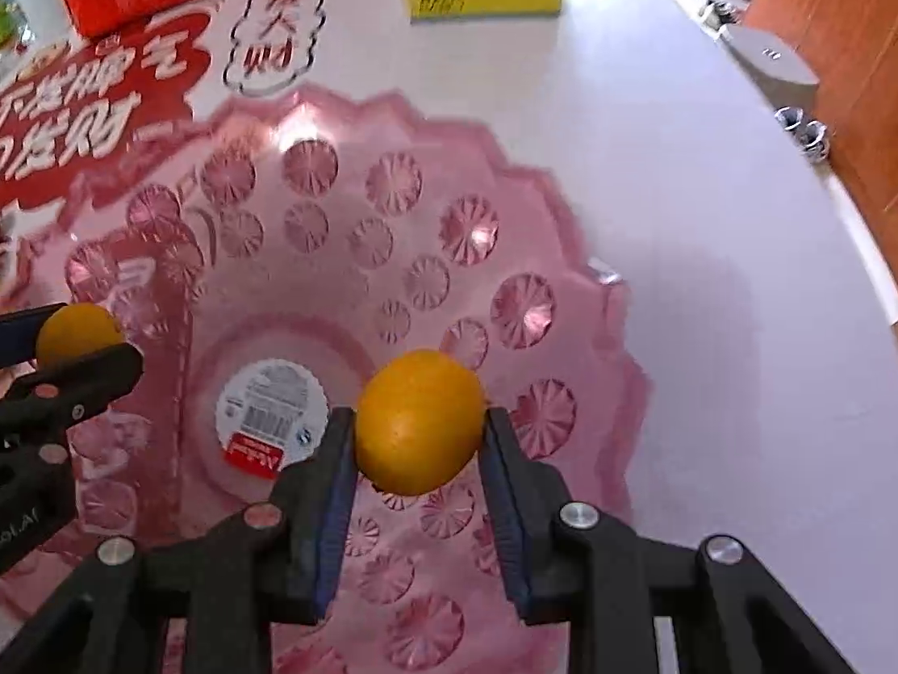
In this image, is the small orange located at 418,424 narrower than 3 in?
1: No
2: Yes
2
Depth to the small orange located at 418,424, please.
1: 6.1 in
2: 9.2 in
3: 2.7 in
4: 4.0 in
4
